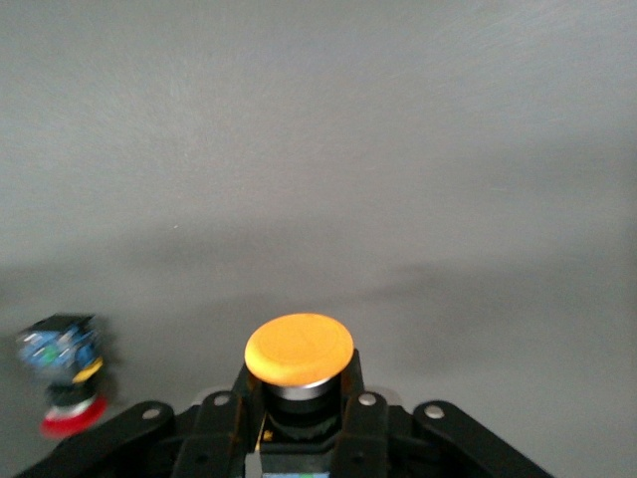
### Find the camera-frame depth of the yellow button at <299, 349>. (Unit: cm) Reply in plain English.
Looks like 13.5 cm.

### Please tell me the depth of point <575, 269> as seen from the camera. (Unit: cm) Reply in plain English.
Around 23.7 cm.

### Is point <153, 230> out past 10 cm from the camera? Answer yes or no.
yes

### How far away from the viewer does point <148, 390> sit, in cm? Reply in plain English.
29.3 cm or so.

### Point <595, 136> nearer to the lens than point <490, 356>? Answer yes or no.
yes

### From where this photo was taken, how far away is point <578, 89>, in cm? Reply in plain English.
Around 21.0 cm.

